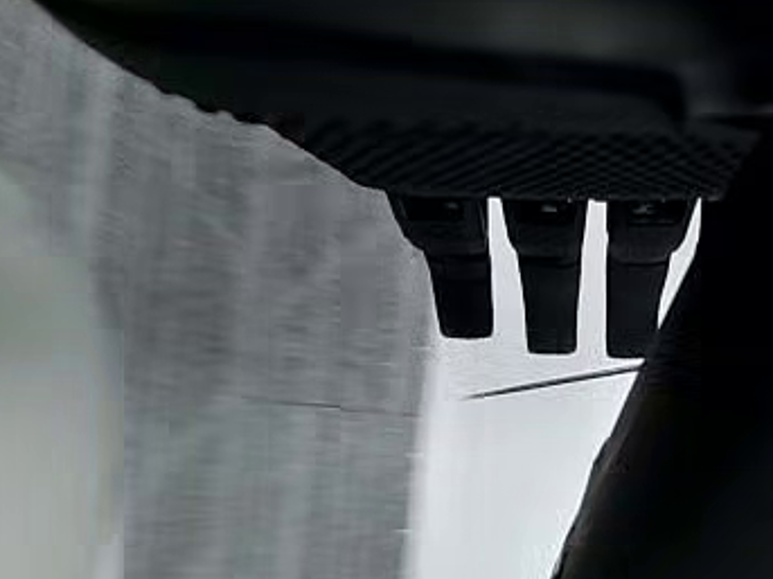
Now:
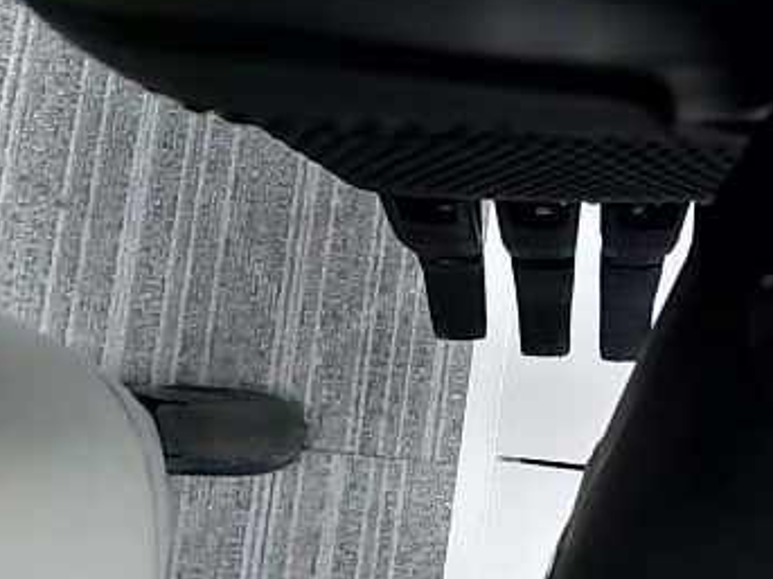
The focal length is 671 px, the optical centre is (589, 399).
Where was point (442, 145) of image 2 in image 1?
on the gripper
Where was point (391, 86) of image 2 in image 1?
on the gripper
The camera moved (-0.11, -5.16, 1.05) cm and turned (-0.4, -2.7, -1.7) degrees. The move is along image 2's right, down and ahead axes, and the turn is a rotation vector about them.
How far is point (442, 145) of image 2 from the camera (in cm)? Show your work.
Same point in image 1: it moves with the camera, so can't triangulate
Estimated depth ≈ 7.2 cm
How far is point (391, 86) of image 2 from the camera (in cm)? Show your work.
Same point in image 1: it moves with the camera, so can't triangulate
Estimated depth ≈ 5.3 cm
